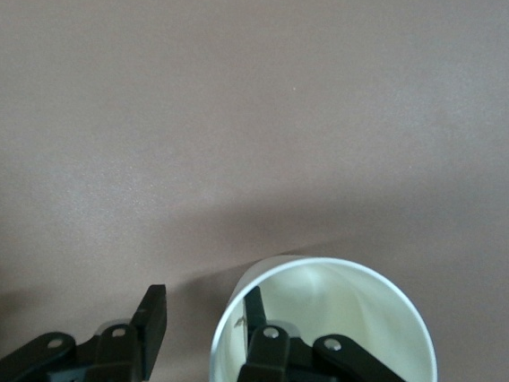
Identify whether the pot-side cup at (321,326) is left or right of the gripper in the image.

right

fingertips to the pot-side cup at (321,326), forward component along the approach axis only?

2.8 cm

